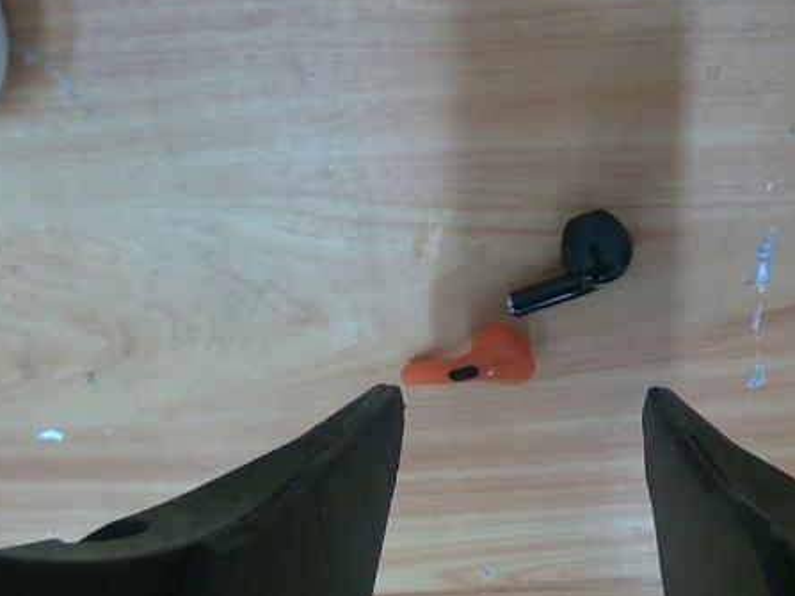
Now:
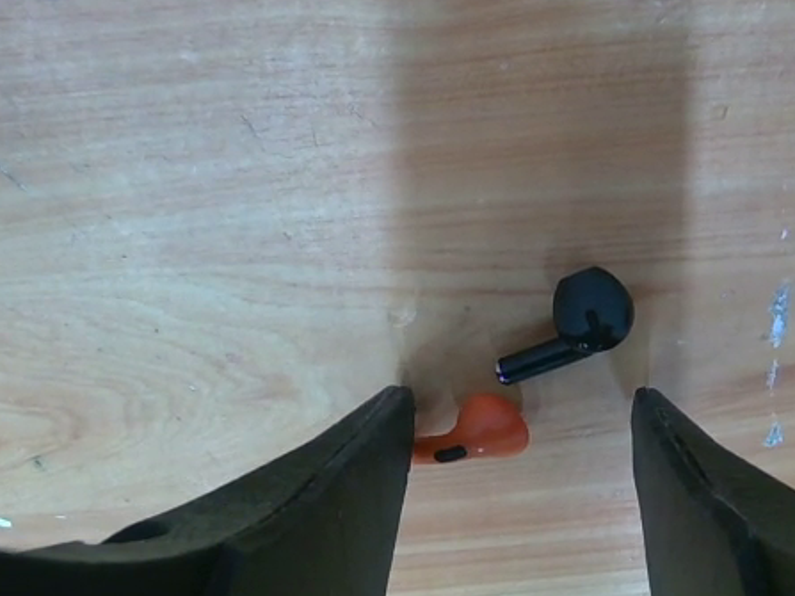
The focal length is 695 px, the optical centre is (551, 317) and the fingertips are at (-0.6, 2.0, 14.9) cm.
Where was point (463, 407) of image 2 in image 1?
[476, 336]
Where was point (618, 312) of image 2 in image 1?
[618, 252]
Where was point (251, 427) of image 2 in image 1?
[284, 352]
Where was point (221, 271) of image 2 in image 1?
[267, 203]
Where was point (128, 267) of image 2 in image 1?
[185, 197]
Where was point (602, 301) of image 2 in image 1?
[604, 241]
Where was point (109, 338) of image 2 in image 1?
[163, 263]
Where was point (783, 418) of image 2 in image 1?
[766, 361]
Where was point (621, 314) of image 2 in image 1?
[621, 253]
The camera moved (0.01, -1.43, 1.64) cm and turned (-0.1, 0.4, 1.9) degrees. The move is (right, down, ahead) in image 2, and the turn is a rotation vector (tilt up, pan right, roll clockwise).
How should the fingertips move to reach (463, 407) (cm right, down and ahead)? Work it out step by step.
In image 1: (476, 336)
Lens distortion: small
Without the rotation = (476, 336) rotated by (0.1, -0.4, -1.9) degrees = (472, 337)
Shift in y = 337 - 407 = -70 px
Pixels from centre = 337 - 317 = 20 px
Depth = (focal length * move down - pixels from centre * move ahead) / shift = (695 * (-1.43) - 20 * 1.64) / (-70) = (-993.85 - 32.8) / (-70) = -1026.65 / (-70) = 14.7 cm
Right of the camera = (x - centre x) * depth / focal length = (463 - 551) * 14.7 / 695 = -1.9 cm
Down from the camera = (y - centre y) * depth / focal length = (407 - 317) * 14.7 / 695 = 1.9 cm
From the fingertips = (right, down, depth) - fingertips = (-1.9, 1.9, 14.7) - (-0.6, 2.0, 14.9) = (-1.3, -0.1, -0.2) cm
Between the fingers? yes
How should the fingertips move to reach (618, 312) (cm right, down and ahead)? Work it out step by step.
In image 1: (618, 252)
Lens distortion: small
Without the rotation = (618, 252) rotated by (0.1, -0.4, -1.9) degrees = (611, 249)
Shift in y = 249 - 312 = -63 px
Pixels from centre = 249 - 317 = -68 px
Depth = (focal length * move down - pixels from centre * move ahead) / shift = (695 * (-1.43) - (-68) * 1.64) / (-63) = (-993.85 - (-111.52)) / (-63) = -882.33 / (-63) = 14.0 cm
Right of the camera = (x - centre x) * depth / focal length = (618 - 551) * 14.0 / 695 = 1.3 cm
Down from the camera = (y - centre y) * depth / focal length = (312 - 317) * 14.0 / 695 = -0.1 cm
From the fingertips = (right, down, depth) - fingertips = (1.3, -0.1, 14.0) - (-0.6, 2.0, 14.9) = (1.9, -2.1, -0.9) cm
Between the fingers? no
